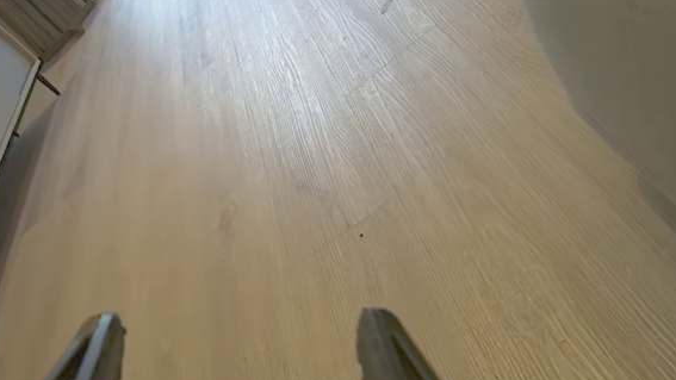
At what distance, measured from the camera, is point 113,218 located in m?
1.37

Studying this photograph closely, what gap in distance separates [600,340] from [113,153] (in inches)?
56.31

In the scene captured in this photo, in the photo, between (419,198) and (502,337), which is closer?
(502,337)

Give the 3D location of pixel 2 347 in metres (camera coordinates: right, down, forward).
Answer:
(-0.830, 0.392, 1.325)

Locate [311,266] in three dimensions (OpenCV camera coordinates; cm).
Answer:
(-3.7, 10.7, 82.2)

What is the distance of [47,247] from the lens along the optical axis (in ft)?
5.03

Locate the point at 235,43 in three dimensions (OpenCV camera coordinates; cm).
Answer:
(-27.0, -38.4, 154.7)

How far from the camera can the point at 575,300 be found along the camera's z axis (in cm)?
57.5

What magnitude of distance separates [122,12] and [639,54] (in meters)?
2.82

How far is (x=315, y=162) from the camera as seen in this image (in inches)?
38.58

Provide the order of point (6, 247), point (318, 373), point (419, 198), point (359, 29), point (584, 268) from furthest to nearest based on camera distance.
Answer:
point (6, 247) → point (359, 29) → point (419, 198) → point (318, 373) → point (584, 268)

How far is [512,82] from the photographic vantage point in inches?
31.92

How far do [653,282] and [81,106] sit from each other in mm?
2116

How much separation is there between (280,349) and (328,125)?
41.7cm

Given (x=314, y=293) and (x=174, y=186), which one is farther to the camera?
(x=174, y=186)

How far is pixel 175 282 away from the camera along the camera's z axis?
3.329 ft

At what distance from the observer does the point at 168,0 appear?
229.7 cm

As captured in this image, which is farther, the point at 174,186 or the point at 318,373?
the point at 174,186

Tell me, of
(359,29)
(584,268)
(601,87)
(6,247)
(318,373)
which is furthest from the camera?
(6,247)

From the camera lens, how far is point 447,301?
655mm

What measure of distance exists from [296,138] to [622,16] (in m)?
0.75

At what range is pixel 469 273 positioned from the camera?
663 millimetres

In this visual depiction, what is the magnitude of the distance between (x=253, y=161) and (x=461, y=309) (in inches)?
22.68
